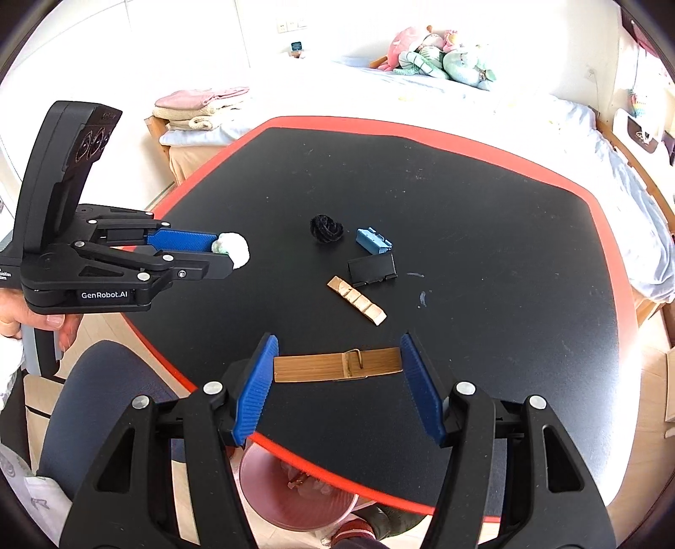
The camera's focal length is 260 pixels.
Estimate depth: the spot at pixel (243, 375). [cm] about 8.4 cm
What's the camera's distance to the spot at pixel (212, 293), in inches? about 9.6 in
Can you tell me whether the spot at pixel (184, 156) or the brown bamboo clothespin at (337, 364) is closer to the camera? the brown bamboo clothespin at (337, 364)
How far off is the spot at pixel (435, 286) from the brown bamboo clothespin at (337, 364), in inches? about 5.7 in
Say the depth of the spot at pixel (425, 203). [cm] about 28.8 cm
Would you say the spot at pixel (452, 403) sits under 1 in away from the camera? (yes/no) no
